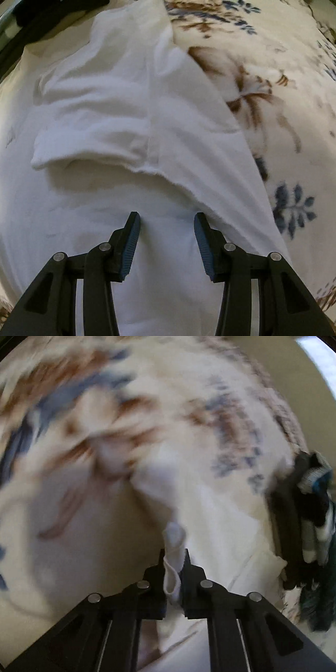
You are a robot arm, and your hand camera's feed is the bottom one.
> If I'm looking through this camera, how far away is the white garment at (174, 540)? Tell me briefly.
Roughly 3.9 inches from the viewpoint.
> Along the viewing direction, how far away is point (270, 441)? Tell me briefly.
About 14.4 inches from the camera.
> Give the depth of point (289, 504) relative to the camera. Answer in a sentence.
It's about 9.0 inches away.
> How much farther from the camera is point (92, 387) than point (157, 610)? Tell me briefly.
Around 2.1 inches, I think.
